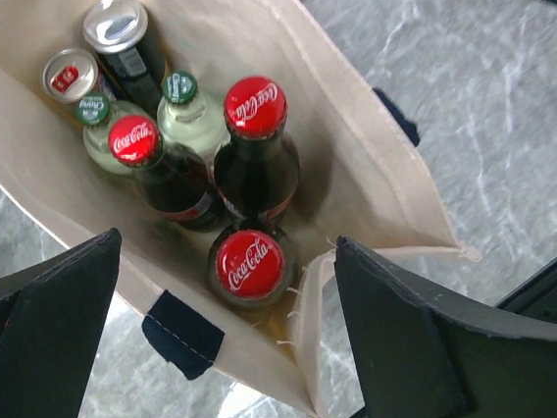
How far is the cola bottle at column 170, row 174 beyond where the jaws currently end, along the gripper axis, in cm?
~8.8 cm
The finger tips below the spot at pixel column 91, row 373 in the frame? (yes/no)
no
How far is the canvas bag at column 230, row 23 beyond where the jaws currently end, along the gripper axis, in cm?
~18.4 cm
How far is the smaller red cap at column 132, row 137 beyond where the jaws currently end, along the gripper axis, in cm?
~7.0 cm
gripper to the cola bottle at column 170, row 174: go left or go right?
left
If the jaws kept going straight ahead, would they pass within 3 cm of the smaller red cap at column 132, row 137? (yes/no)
no
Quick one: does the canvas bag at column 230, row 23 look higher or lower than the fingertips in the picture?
higher
